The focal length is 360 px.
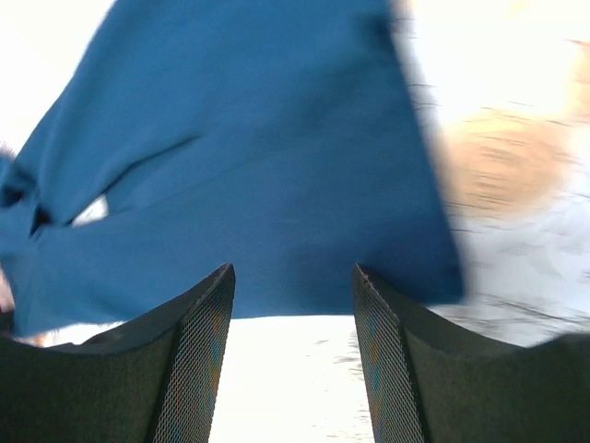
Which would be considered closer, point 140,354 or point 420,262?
point 140,354

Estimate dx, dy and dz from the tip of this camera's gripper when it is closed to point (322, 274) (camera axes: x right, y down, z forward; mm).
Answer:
(14, 5, 28)

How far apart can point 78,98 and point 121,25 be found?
0.246 feet

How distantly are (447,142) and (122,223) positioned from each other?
0.795ft

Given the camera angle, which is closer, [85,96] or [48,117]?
[85,96]

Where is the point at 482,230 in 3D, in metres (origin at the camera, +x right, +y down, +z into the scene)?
(0.068, 0.002, 0.131)

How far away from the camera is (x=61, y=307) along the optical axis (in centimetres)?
38.2

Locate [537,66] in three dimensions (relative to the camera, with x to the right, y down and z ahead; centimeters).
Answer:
(7.6, -5.0, 11.2)

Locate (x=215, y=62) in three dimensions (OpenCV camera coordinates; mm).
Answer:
(-43, -87, 193)

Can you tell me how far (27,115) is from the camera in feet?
1.23

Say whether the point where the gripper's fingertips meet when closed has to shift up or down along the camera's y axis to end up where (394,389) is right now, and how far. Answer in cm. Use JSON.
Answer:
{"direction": "down", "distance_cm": 1.9}

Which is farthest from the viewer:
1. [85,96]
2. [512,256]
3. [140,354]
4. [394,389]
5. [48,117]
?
[48,117]

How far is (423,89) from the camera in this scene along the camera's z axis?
0.13 meters

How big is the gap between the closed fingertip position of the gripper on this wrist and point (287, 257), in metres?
0.04

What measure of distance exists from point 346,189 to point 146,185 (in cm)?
15.8

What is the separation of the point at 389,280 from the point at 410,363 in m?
0.09

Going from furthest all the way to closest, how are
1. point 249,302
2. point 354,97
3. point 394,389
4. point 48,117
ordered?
point 48,117
point 249,302
point 354,97
point 394,389

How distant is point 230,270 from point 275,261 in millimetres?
58

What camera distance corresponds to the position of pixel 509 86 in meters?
0.12

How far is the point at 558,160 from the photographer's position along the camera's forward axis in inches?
4.48

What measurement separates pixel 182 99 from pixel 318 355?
0.541ft

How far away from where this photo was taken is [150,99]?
0.763 ft

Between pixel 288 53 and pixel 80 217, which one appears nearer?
pixel 288 53

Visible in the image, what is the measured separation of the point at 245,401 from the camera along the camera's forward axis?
0.24 metres

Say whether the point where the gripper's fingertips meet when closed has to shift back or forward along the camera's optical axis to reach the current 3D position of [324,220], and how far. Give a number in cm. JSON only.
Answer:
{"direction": "forward", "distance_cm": 2.1}

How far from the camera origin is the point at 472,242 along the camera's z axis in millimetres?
134

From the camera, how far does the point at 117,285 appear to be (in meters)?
0.30
